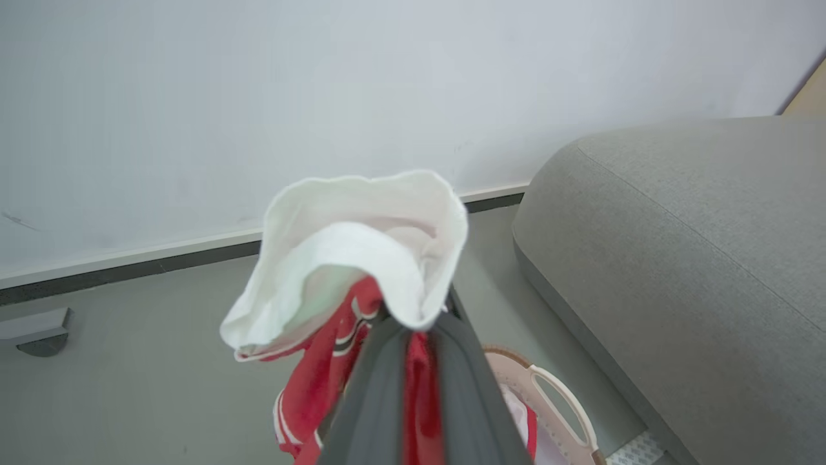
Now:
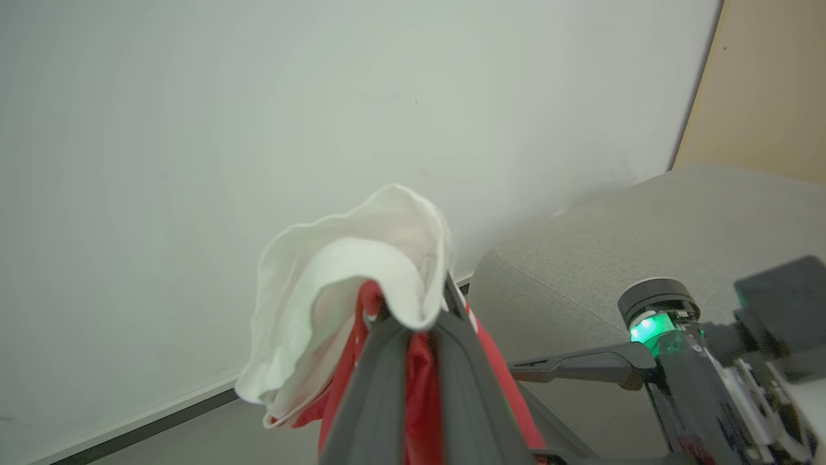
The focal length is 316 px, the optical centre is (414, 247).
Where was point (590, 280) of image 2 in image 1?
[700, 193]
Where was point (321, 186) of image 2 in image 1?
[384, 15]
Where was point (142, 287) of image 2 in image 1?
[162, 98]
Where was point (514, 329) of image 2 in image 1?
[578, 237]
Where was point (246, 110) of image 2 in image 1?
out of view
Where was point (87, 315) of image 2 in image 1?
[99, 119]
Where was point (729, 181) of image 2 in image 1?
out of view
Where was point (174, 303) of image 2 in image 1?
[197, 127]
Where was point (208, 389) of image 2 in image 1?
[228, 235]
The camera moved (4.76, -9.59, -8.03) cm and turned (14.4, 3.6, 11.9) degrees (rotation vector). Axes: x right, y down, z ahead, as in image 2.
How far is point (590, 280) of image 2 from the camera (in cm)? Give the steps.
Same point in image 1: (700, 193)
Lens distortion: too large to triangulate
Depth by eye ≈ 52.6 cm
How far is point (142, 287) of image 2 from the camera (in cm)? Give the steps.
Same point in image 1: (162, 98)
Lens distortion: too large to triangulate
Depth by eye ≈ 55.0 cm
